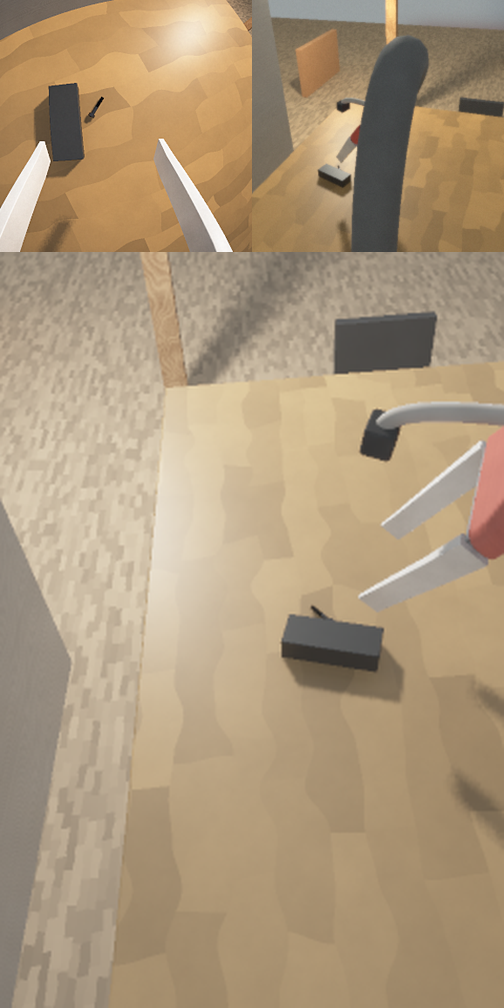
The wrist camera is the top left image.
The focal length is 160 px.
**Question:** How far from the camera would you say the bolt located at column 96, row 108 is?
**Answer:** It's 208 mm away.

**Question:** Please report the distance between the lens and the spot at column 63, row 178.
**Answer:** Approximately 197 mm.

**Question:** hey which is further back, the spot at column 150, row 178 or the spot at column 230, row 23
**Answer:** The spot at column 230, row 23, by depth.

